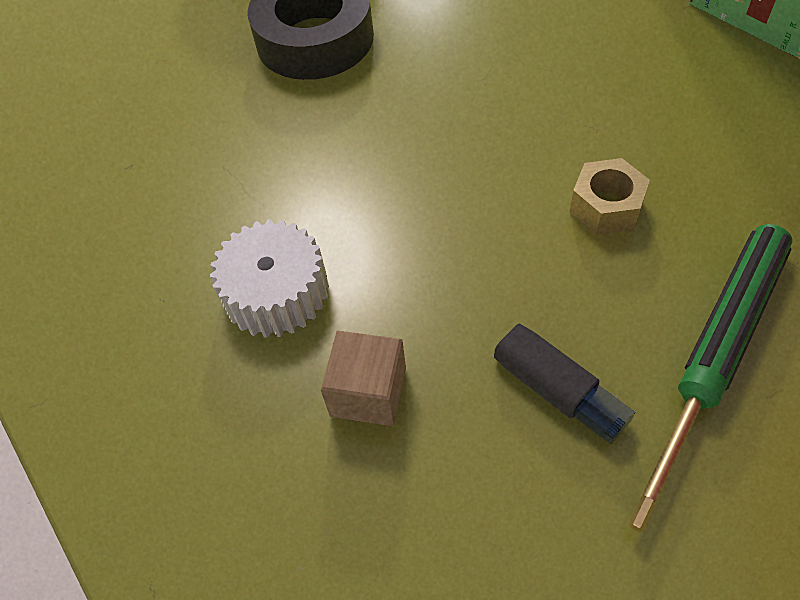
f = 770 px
In the real scene, the screwdriver near 721,346 and the cube near 364,378 are separated by 11.8 cm, point to point.
The photo places the spot at pixel 278,336 at a depth of 28.3 cm.
The estimated depth of the cube near 364,378 from the camera is 24.7 cm.
From where the picture was taken, the gear near 270,278 is about 27.5 cm away.
The depth at the spot at pixel 562,381 is 25.4 cm.
As the crow flies, the spot at pixel 278,336 to the gear near 270,278 is 2.3 cm.
The screwdriver near 721,346 appears at a camera distance of 25.4 cm.
